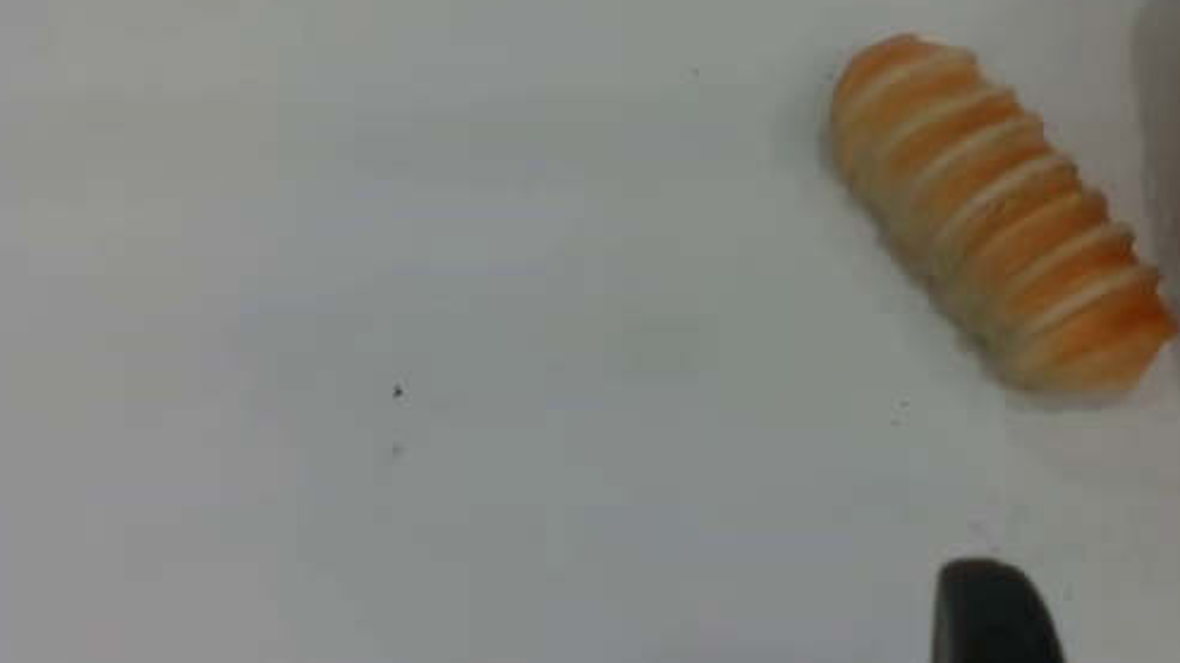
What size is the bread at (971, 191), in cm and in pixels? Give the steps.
True size: about 14.7 cm
Edge pixels: (858, 53), (1131, 386)
Size in the image = sqrt((1131 - 858)^2 + (386 - 53)^2) = 431 px
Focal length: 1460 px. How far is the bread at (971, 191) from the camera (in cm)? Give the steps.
Distance = focal length * true size / size in the image = 1460 * 14.7 / 431 = 49.8 cm
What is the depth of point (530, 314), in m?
0.50
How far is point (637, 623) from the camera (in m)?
0.45
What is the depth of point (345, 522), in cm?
46.4
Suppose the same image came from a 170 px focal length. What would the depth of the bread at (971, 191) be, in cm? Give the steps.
Distance = focal length * true size / size in the image = 170 * 14.7 / 431 = 5.8 cm
